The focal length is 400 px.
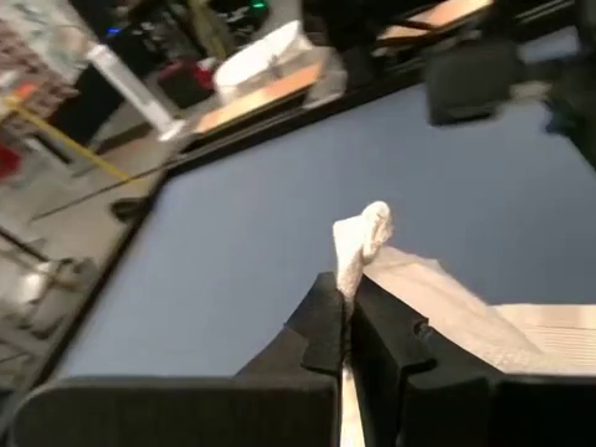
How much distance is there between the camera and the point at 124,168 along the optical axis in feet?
13.282

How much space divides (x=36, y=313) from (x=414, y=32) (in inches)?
115.51

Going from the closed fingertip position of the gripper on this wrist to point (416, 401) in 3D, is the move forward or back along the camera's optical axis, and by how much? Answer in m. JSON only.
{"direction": "back", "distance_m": 0.052}

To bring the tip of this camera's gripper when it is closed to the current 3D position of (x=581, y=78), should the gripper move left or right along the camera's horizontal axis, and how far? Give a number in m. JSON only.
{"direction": "right", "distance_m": 0.100}

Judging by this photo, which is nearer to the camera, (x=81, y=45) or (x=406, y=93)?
(x=406, y=93)

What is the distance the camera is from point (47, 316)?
2.586m

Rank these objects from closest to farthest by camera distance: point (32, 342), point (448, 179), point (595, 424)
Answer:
point (595, 424) → point (448, 179) → point (32, 342)

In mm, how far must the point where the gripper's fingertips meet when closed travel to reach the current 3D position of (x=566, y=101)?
129

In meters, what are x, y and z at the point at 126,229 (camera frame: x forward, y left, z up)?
(0.599, 0.253, -0.008)

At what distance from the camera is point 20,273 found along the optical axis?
290.0cm

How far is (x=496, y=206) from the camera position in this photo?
0.278 meters

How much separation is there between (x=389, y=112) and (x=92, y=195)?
419.5 cm

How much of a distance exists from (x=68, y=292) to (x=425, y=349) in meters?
3.089

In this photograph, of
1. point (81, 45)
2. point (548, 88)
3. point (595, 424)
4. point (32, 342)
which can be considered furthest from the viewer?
point (81, 45)

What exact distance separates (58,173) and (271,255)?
5.021 meters

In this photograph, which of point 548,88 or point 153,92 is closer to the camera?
point 548,88

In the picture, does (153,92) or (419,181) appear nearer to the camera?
(419,181)

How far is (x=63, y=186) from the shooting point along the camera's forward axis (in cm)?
459.8

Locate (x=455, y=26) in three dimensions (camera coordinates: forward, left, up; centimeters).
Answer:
(42.7, -16.9, 21.2)

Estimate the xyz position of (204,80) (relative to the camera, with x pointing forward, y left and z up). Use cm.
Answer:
(409.2, 94.3, 144.6)

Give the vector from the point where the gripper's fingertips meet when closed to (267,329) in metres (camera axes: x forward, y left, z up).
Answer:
(0.216, 0.038, -0.065)

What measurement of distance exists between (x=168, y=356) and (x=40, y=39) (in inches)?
193.22

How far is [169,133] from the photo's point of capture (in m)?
4.003

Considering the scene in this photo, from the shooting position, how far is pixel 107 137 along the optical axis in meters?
4.836

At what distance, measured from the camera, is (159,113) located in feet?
12.928

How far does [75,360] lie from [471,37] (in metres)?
0.562

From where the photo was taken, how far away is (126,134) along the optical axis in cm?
477.7
